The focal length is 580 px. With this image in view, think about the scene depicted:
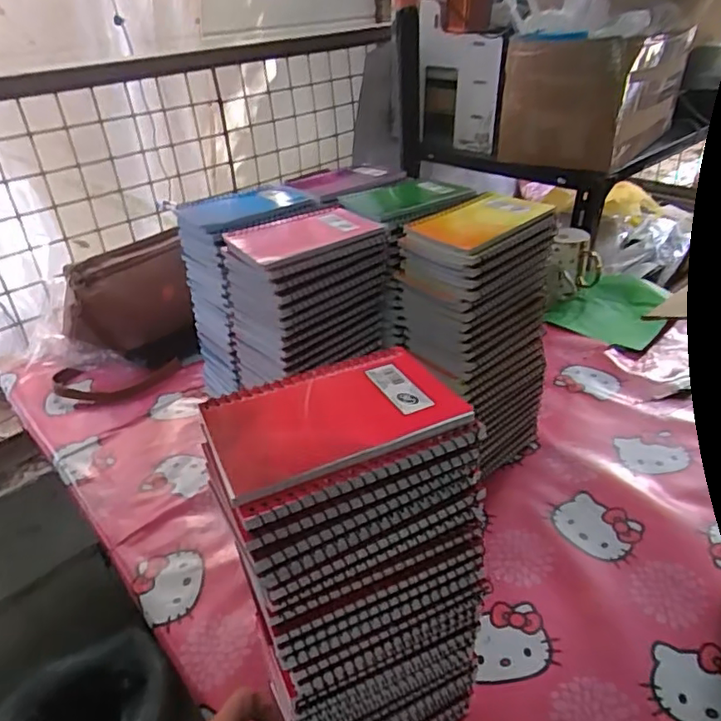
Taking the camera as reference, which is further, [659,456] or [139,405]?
[139,405]

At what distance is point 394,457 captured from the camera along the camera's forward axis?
0.954ft

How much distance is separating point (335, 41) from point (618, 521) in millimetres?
1013

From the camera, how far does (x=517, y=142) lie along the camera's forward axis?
1131 mm

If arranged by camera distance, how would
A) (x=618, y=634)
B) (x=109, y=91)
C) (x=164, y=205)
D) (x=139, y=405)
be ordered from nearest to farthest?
(x=618, y=634) < (x=139, y=405) < (x=109, y=91) < (x=164, y=205)

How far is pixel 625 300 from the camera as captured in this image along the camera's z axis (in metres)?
0.947

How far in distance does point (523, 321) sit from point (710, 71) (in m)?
1.117

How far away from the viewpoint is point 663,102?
1.105m

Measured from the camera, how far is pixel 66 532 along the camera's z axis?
1066mm

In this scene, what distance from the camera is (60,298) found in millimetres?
952

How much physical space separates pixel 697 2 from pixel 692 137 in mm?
295

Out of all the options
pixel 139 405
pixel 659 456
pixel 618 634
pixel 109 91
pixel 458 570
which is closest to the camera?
pixel 458 570

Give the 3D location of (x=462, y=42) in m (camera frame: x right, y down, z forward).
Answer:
(0.197, -0.614, 1.127)

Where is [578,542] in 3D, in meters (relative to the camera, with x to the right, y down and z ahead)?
(0.216, 0.181, 0.579)

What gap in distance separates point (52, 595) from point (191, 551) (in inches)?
26.98

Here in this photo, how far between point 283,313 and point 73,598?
2.971 ft

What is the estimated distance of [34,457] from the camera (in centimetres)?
102.5

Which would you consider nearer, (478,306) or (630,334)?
(478,306)

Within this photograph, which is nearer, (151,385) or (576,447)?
(576,447)

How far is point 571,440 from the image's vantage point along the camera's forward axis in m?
0.696

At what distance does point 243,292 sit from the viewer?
549mm

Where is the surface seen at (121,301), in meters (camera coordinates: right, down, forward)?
(-0.365, -0.091, 0.890)

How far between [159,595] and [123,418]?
0.311 metres
